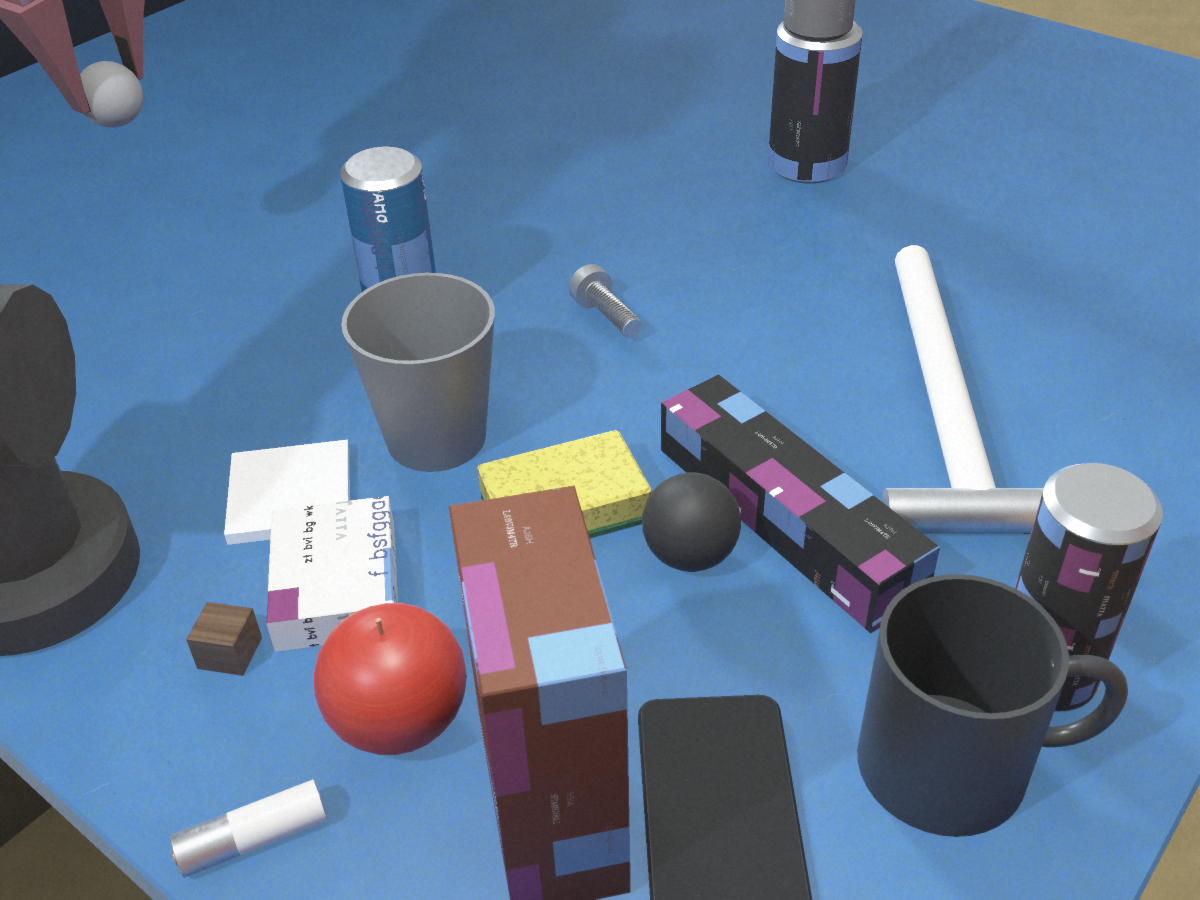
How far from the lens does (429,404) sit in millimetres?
766

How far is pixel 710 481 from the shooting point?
724 mm

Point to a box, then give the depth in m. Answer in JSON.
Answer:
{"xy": [547, 694], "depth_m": 0.486}

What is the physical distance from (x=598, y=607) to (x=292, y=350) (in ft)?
1.56

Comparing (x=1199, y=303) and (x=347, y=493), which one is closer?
(x=347, y=493)

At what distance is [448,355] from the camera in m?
0.74

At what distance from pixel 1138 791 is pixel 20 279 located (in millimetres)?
848

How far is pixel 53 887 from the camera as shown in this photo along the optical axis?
1.62 metres

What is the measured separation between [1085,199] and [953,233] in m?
0.12

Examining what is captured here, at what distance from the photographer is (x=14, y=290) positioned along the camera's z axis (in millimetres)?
630

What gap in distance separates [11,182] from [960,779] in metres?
0.92

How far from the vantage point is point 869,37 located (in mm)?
1261

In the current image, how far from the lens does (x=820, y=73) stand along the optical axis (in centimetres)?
99.2

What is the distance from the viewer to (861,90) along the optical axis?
1180 mm

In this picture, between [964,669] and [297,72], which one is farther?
[297,72]

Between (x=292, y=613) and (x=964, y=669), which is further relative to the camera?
(x=292, y=613)

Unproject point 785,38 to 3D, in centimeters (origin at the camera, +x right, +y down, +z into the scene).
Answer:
(14.3, -31.8, 99.2)

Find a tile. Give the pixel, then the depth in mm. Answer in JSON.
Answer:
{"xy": [283, 485], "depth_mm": 796}

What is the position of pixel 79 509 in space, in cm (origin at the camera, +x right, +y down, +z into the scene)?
(-30.3, 3.5, 74.7)
